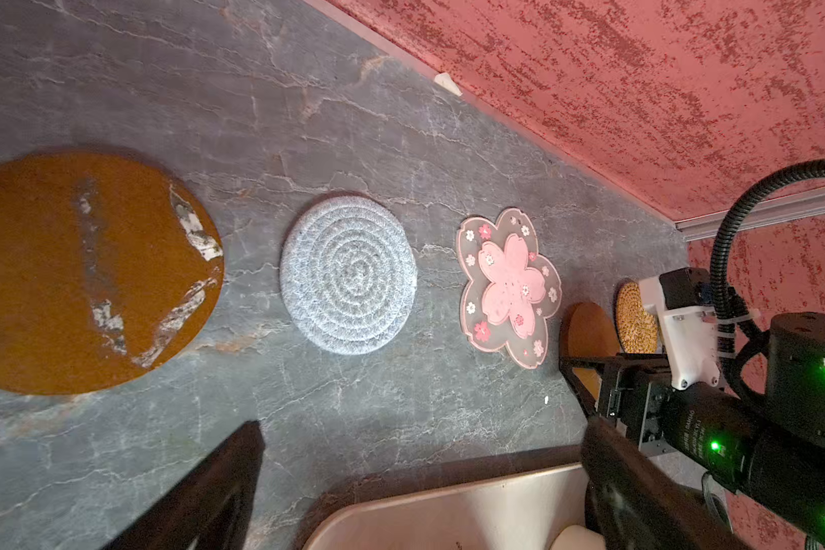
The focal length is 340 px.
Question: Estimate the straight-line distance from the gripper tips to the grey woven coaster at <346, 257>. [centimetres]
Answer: About 16.6 centimetres

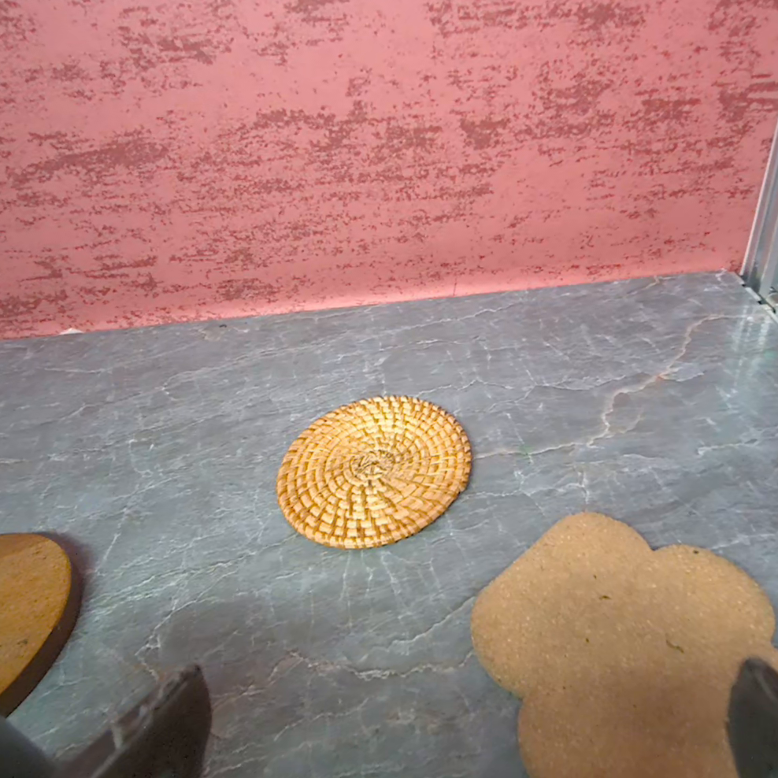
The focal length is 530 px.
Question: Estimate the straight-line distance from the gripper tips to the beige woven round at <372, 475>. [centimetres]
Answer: About 19.9 centimetres

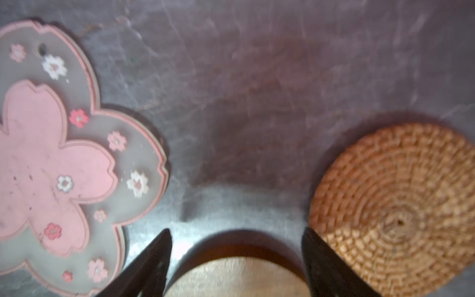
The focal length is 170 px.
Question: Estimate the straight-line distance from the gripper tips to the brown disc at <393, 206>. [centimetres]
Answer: About 9.6 centimetres

